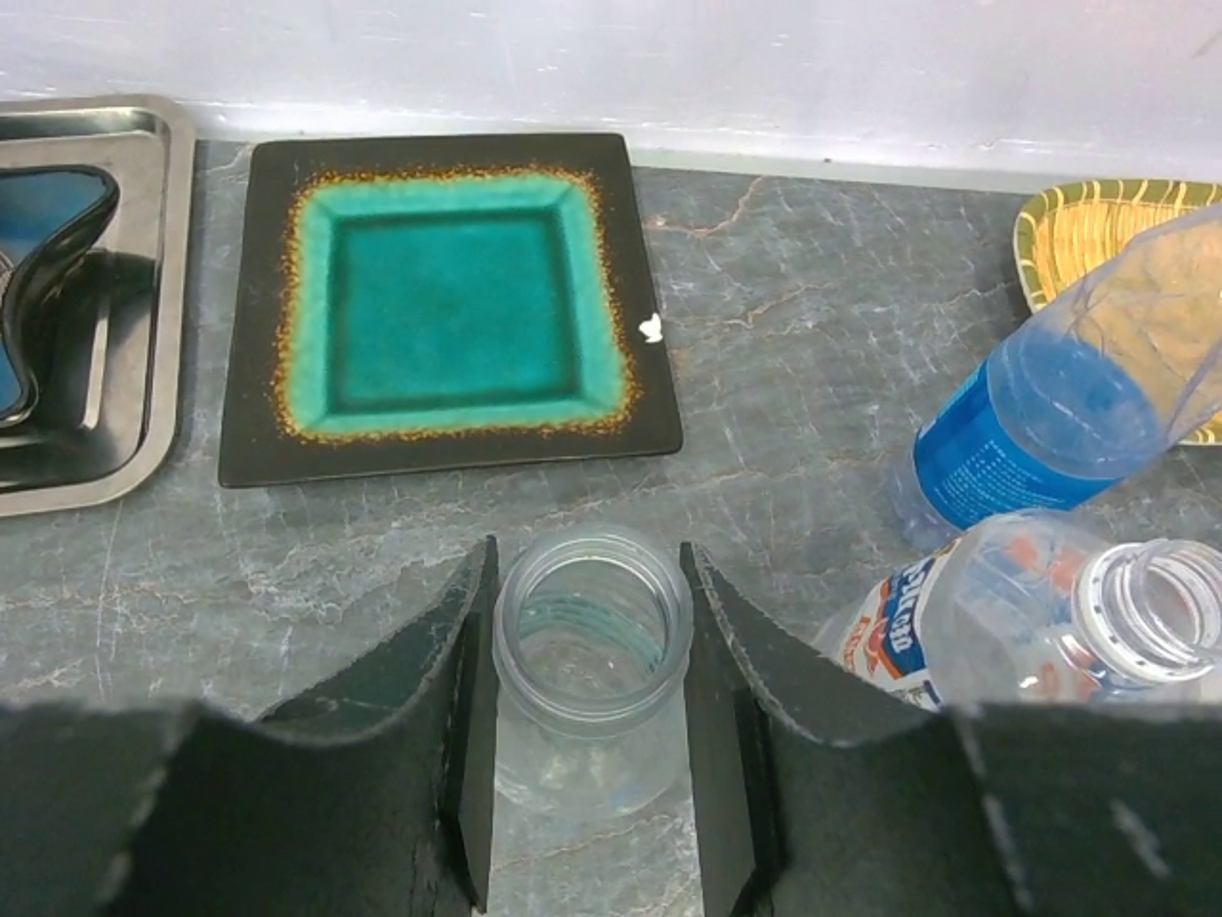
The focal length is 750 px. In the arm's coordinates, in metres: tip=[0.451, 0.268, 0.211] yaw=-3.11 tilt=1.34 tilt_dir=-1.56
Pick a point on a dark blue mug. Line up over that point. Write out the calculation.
Dark blue mug: pixel (58, 209)
Where the gripper would land: (597, 564)
Gap right in the image ~ -0.258 m
Gap up in the image ~ 0.228 m
Image right, in the arm's axes = (cos(yaw), sin(yaw)) = (cos(-3.11), sin(-3.11)) = (-1.000, -0.032)
Image up, in the arm's axes = (-sin(yaw), cos(yaw)) = (0.032, -1.000)
Move = gap right * image right + gap up * image up = -0.258 * (-1.000, -0.032) + 0.228 * (0.032, -1.000) = (0.265, -0.220) m
Goal = tip + move = (0.451, 0.268) + (0.265, -0.220) = (0.716, 0.048) m
Distance to move = sqrt(0.265**2 + (-0.220)**2) = 0.344 m
Lined up to begin with (within 0.02 m)? 0.344 >= 0.02, so no
